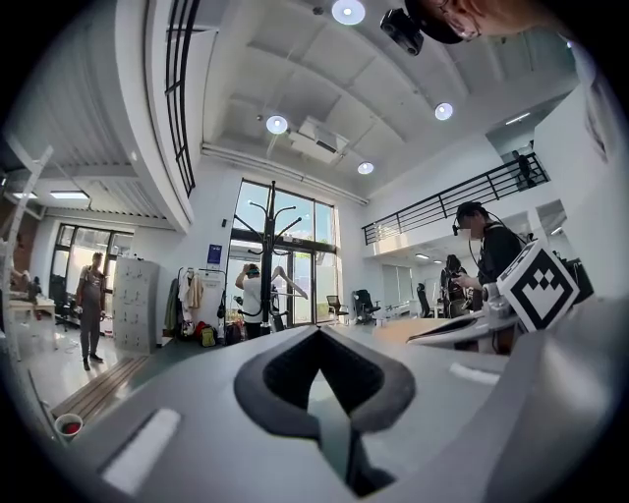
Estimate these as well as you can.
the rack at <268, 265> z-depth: 0.8 m
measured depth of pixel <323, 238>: 5.3 m
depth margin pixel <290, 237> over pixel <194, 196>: 1.5 m
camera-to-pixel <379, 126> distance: 3.7 m
